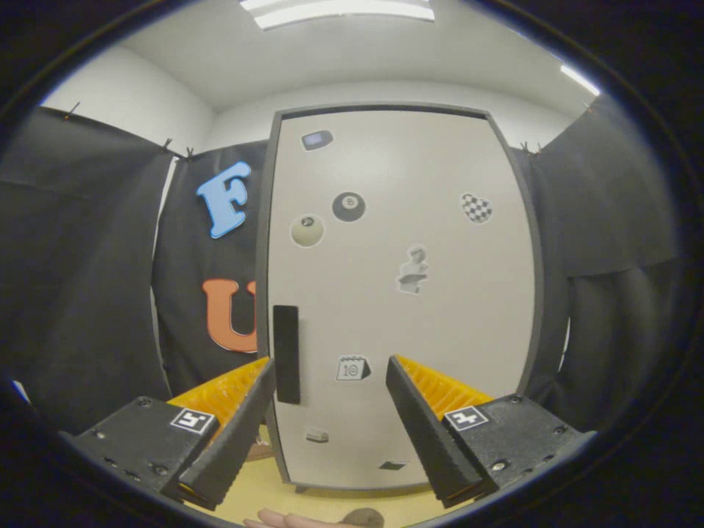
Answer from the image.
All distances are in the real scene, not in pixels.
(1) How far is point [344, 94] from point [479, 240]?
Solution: approx. 155.0 cm
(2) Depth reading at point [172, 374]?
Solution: approx. 79.5 cm
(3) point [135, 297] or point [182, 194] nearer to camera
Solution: point [135, 297]
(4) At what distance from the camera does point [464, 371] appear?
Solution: approx. 25.8 cm
